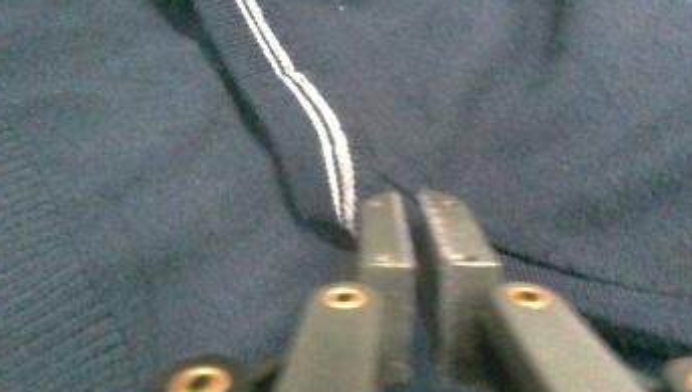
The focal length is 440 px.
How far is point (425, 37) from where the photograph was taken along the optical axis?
166mm

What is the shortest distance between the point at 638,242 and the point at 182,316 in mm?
111

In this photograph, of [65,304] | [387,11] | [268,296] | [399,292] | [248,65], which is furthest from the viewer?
[387,11]

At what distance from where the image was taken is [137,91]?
16.7cm

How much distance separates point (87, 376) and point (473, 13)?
170 millimetres

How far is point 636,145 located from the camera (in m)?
0.116

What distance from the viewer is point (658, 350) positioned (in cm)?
8.8

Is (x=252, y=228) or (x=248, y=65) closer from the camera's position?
(x=252, y=228)

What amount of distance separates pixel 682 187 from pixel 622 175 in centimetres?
1.7

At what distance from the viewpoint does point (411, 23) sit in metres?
0.171

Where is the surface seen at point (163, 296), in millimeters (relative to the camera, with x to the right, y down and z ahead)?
(-45, 25, 110)

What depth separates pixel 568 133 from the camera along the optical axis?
0.124 metres

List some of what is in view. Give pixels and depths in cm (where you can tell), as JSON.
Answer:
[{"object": "striped band", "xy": [296, 87]}, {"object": "sweater", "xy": [588, 121], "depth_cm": 12.6}]

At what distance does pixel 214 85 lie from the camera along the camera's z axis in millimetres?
168

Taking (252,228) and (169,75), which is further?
(169,75)

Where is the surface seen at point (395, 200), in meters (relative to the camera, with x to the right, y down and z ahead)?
(0.012, 0.001, 0.104)

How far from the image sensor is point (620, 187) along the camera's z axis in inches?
4.23

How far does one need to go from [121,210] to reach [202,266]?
0.048 metres
